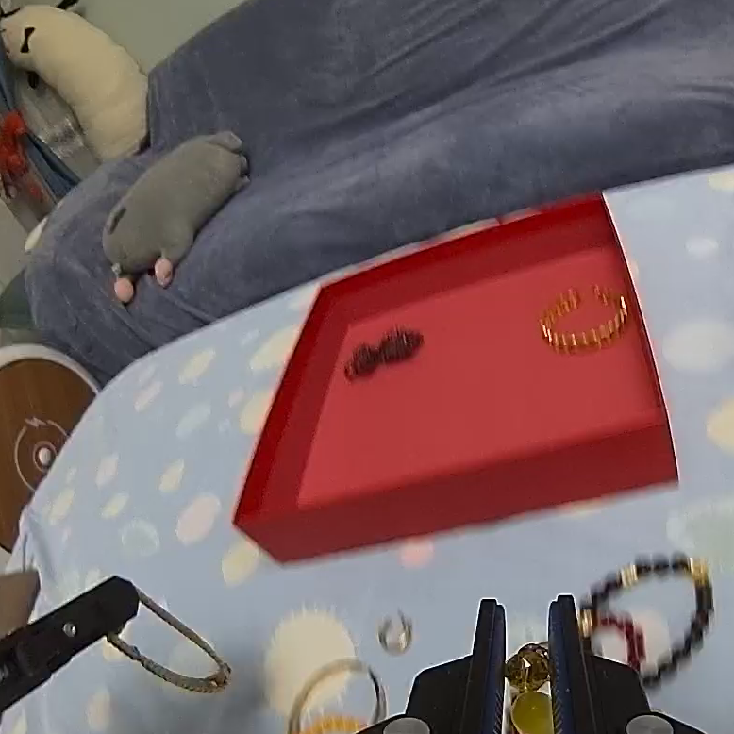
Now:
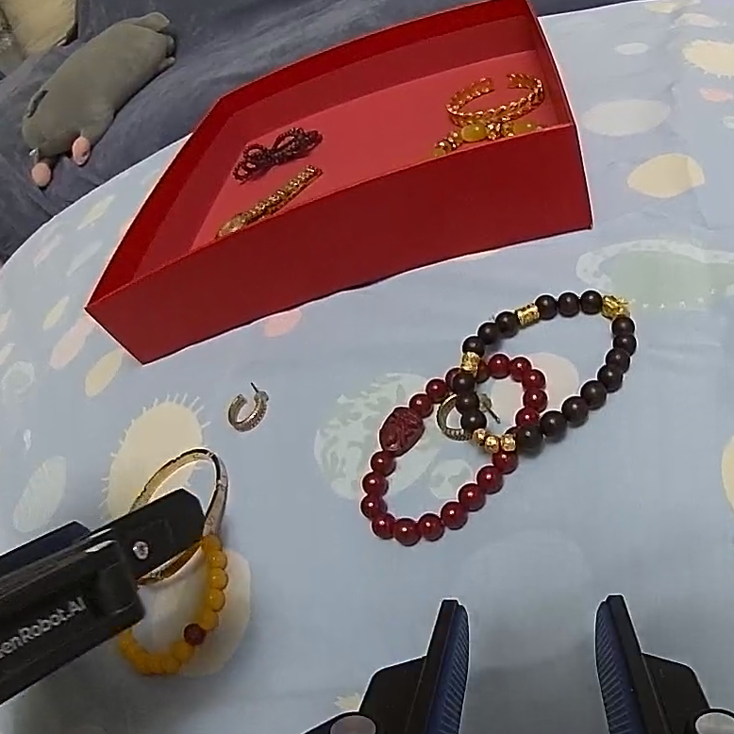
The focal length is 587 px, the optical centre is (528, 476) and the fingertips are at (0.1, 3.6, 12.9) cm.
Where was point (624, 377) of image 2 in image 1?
[704, 636]
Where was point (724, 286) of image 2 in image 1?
out of view
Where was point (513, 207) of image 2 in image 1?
[614, 475]
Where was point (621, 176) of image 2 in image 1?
[700, 423]
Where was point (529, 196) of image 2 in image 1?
[627, 468]
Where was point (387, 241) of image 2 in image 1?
[505, 494]
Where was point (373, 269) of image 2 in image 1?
[493, 511]
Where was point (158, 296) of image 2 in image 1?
[298, 519]
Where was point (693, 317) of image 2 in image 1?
out of view
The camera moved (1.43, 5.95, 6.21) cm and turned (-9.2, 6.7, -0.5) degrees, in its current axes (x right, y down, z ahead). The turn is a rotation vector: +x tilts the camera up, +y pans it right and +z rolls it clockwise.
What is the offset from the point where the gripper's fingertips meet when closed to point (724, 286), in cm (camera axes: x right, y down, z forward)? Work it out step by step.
Same point in image 1: out of view, so can't triangulate
Estimated depth ≈ 19.5 cm
Right of the camera ≈ 7.0 cm
Down from the camera ≈ -6.8 cm
From the fingertips = (right, down, depth) - fingertips = (7.0, -6.8, 19.5) - (0.1, 3.6, 12.9) = (6.9, -10.4, 6.6) cm
Is that point where the fingertips would close? no
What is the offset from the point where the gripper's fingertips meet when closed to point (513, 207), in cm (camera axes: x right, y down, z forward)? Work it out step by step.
Same point in image 1: (614, 475)
Lens distortion: too large to triangulate
Estimated depth ≈ 21.1 cm
Right of the camera ≈ -0.6 cm
Down from the camera ≈ -10.4 cm
From the fingertips = (right, down, depth) - fingertips = (-0.6, -10.4, 21.1) - (0.1, 3.6, 12.9) = (-0.7, -14.0, 8.2) cm
Is that point where the fingertips would close? no
